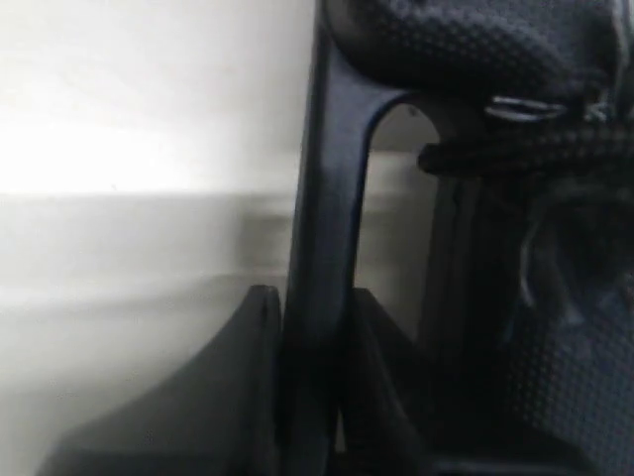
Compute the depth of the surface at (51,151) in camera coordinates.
approx. 14.8 centimeters
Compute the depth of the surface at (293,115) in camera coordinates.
approx. 16.9 centimeters
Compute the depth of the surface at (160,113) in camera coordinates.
approx. 15.8 centimeters
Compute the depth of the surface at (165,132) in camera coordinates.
approx. 15.8 centimeters
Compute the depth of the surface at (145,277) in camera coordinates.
approx. 15.3 centimeters
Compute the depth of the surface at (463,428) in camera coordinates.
approx. 6.1 centimeters
